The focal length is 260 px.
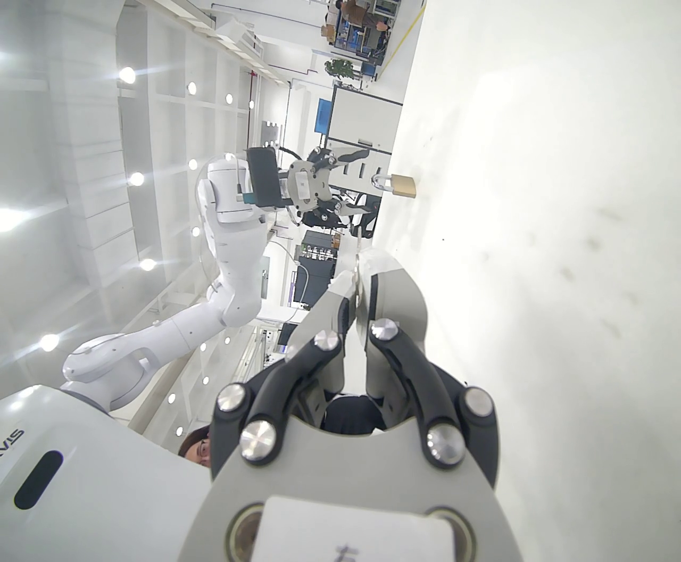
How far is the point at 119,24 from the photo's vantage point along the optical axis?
8.934 feet

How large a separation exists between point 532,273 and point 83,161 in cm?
436.0

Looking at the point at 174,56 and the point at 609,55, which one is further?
the point at 174,56

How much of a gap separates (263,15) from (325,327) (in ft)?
22.022

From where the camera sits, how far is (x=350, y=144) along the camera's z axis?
2.368 meters

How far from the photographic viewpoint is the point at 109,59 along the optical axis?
270.1cm

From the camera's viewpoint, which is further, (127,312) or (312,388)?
(127,312)

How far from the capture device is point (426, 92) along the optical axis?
385 mm

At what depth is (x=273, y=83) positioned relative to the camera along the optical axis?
5833 millimetres

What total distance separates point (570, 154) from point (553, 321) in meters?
0.092

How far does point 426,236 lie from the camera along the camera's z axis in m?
0.312

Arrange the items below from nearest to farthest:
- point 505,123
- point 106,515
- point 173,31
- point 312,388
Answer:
point 312,388, point 505,123, point 106,515, point 173,31

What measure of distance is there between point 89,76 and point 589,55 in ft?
14.578

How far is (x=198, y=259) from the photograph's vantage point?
5439 millimetres

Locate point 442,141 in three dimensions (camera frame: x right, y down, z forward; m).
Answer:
(0.115, -0.153, 0.302)

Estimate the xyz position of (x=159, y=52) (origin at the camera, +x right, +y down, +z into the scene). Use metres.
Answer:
(-2.782, -3.183, 3.412)

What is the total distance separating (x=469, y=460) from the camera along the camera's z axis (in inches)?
2.38
